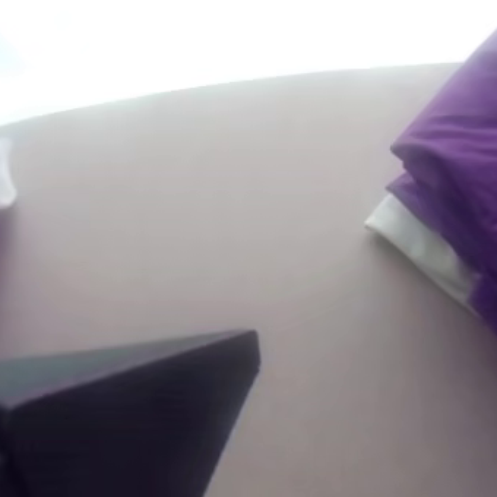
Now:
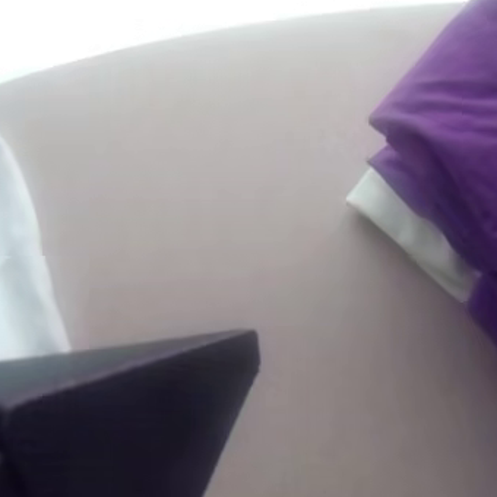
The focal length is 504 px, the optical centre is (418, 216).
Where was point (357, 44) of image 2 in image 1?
[370, 96]
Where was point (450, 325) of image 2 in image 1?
[454, 325]
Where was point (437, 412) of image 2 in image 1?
[444, 399]
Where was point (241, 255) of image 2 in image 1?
[269, 269]
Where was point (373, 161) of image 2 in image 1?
[391, 187]
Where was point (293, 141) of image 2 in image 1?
[315, 175]
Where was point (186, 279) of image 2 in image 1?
[217, 290]
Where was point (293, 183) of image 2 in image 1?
[315, 210]
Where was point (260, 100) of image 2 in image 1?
[285, 141]
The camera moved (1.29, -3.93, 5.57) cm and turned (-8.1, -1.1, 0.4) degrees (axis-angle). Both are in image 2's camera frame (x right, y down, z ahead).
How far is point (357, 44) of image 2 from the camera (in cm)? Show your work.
Match in image 1: (370, 96)
Lens distortion: too large to triangulate
Estimated depth ≈ 41.7 cm
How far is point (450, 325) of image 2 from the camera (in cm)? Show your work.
Match in image 1: (454, 325)
Lens distortion: small
With the camera's turn undone = (454, 325) rotated by (8.1, 1.1, -0.4) degrees = (463, 252)
Parallax in y = 252 - 325 = -73 px
Pixels from centre = 252 - 216 = 36 px
Depth = (focal length * move down - pixels from centre * move ahead) / parallax = (504 * (-3.93) - 36 * 5.57) / (-73) = (-1980.72 - 200.52) / (-73) = -2181.24 / (-73) = 29.9 cm
